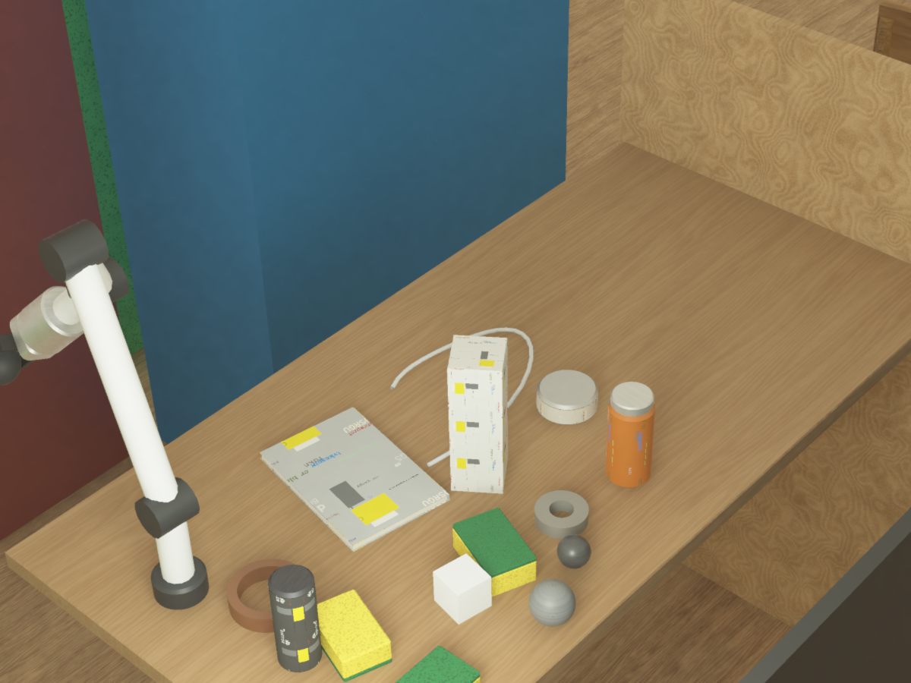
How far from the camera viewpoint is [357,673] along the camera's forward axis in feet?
6.66

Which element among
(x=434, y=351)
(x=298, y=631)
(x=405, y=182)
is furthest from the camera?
(x=405, y=182)

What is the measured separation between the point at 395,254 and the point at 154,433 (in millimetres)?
1434

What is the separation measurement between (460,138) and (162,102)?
0.63 meters

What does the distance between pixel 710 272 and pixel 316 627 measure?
94.8 cm

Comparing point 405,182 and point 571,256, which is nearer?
point 571,256

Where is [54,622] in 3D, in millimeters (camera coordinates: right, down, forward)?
(-768, 539, 3316)

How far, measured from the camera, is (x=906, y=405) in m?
2.80

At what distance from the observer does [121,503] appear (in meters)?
2.27

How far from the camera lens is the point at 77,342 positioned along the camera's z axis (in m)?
3.42

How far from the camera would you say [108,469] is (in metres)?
3.65

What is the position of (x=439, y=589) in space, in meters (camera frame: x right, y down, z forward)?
(-0.020, 0.301, 2.101)

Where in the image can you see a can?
(295, 618)

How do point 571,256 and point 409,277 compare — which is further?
point 409,277

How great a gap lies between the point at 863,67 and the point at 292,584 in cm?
118.0

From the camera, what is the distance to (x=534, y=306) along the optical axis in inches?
101.88

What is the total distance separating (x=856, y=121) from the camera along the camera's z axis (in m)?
2.59

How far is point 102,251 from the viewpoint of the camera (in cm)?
191.3

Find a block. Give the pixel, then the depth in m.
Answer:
(462, 588), 2.072 m
